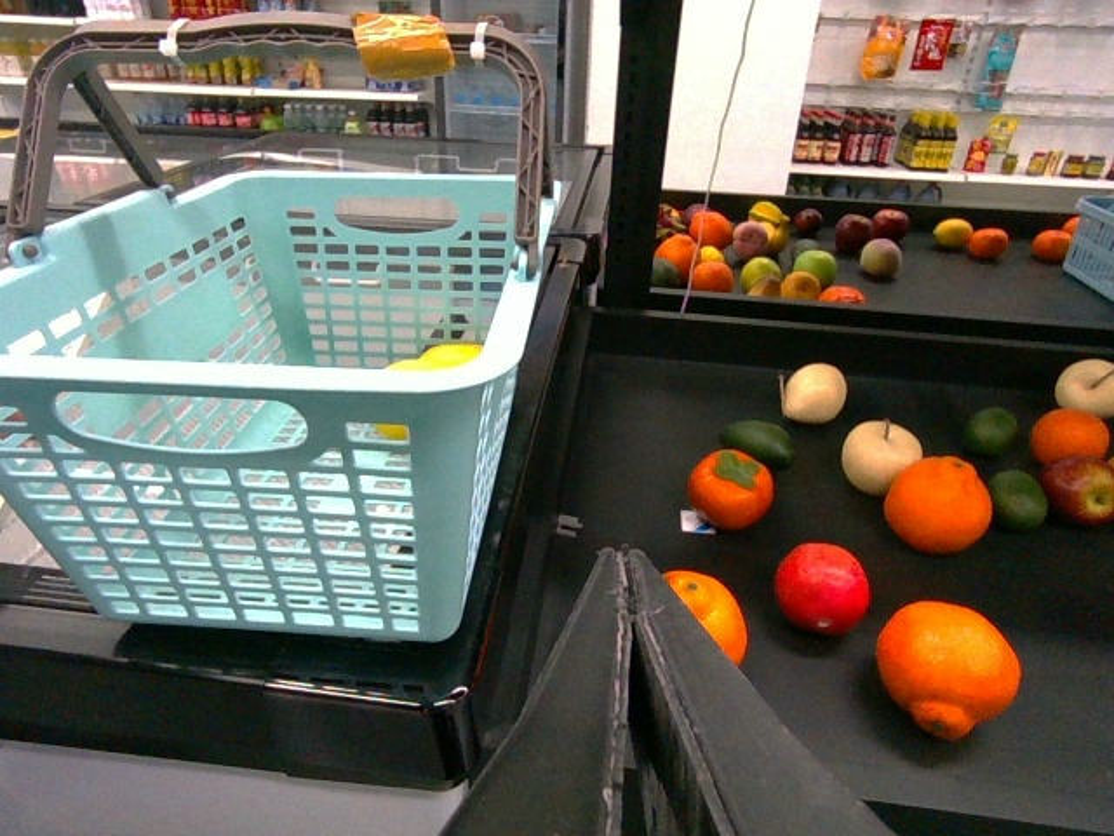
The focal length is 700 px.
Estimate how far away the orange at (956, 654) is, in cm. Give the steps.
True size ≈ 9.2 cm
Edge pixels: (903, 708), (989, 622)
Size in the image = √((989 - 903)² + (708 - 622)²) = 122 px
Distance = focal length · true size / size in the image = 700 · 9.2 / 122 = 52.8 cm
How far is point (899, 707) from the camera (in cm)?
54.2
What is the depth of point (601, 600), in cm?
8.5
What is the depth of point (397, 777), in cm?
39.5
